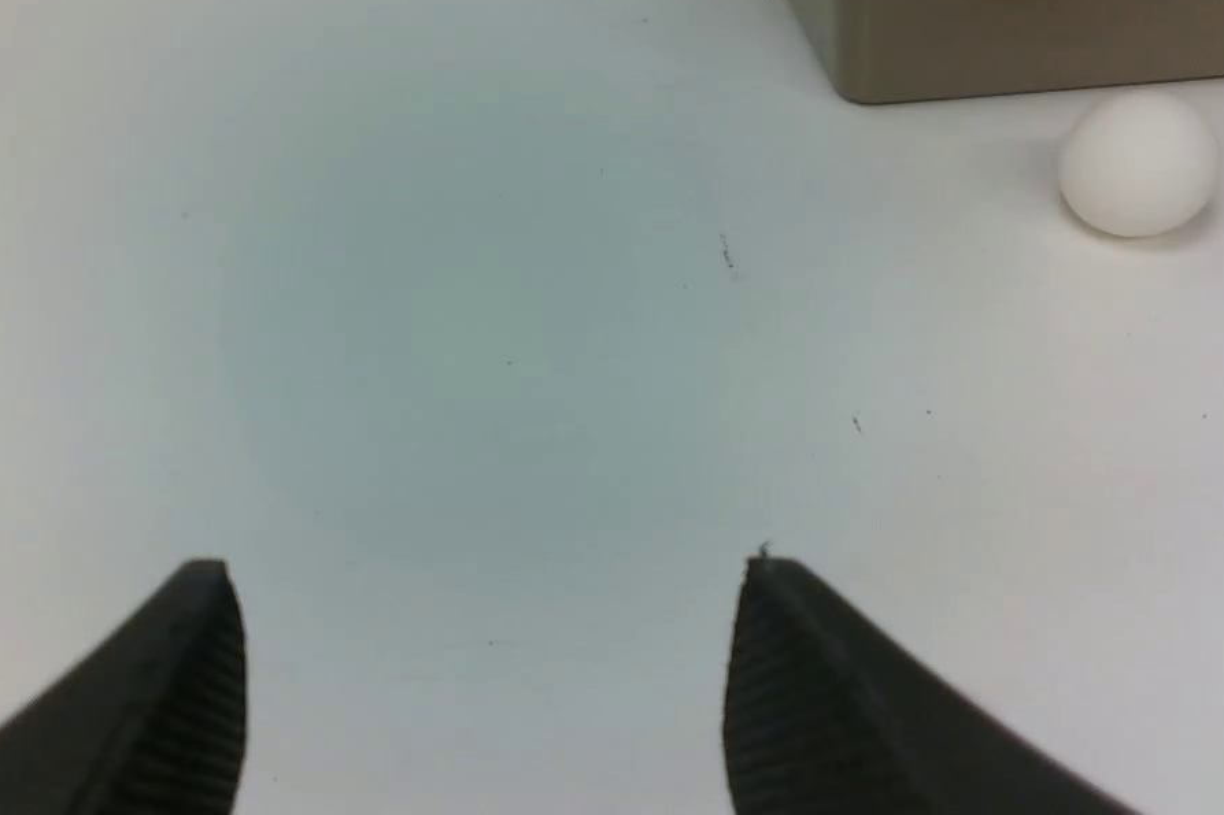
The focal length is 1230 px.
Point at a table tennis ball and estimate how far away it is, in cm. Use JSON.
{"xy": [1139, 165], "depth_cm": 33.0}
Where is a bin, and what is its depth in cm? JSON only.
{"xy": [1058, 8], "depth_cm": 38.2}
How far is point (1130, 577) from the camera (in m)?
0.275
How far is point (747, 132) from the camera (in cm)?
40.2
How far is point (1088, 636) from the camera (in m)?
0.264
